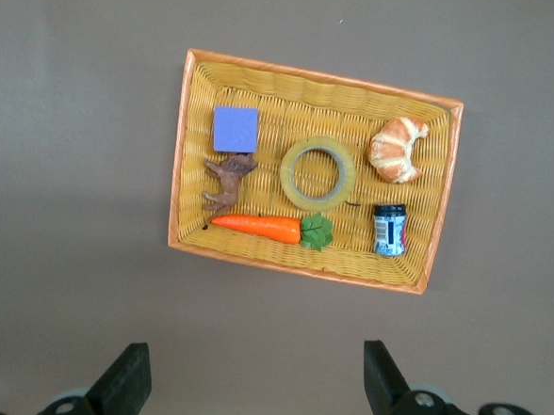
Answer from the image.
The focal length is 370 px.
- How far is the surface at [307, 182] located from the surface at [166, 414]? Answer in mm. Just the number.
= 475
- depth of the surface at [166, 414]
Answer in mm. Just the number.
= 632
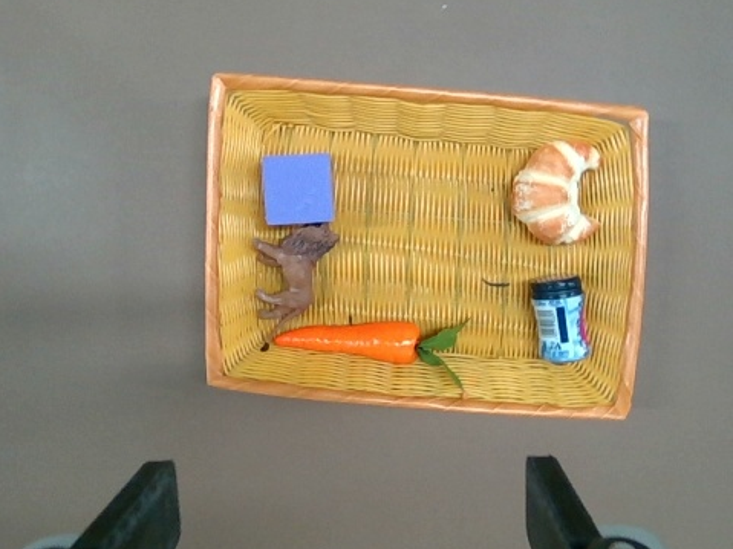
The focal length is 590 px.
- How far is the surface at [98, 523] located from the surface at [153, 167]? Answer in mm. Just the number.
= 526
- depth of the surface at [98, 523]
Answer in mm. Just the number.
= 122
